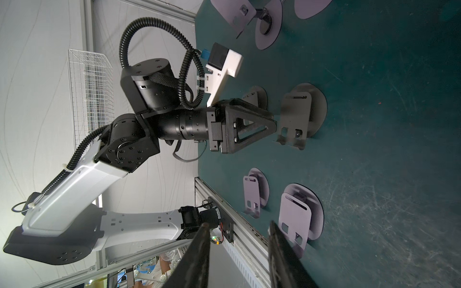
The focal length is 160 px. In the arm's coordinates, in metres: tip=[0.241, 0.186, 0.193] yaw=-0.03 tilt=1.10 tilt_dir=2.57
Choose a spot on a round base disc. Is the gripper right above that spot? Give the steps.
Round base disc: at (264, 40)
Going straight down, the gripper lands at: (379, 189)
Gap right in the picture: about -0.192 m
Gap up in the picture: about 0.258 m
Picture right, in the arm's axes = (cos(yaw), sin(yaw)) = (cos(-0.03), sin(-0.03)) = (1.000, -0.030)
Picture up, in the arm's axes = (-sin(yaw), cos(yaw)) = (0.030, 1.000)
Move = gap right * picture right + gap up * picture up = -0.192 * (1.000, -0.030) + 0.258 * (0.030, 1.000) = (-0.184, 0.264) m
Goal = tip + move = (0.241, 0.186) + (-0.184, 0.264) = (0.057, 0.450) m
Distance to move = sqrt((-0.184)^2 + 0.264^2) = 0.322 m
Lined up (within 0.02 m)? 0.322 >= 0.02, so no
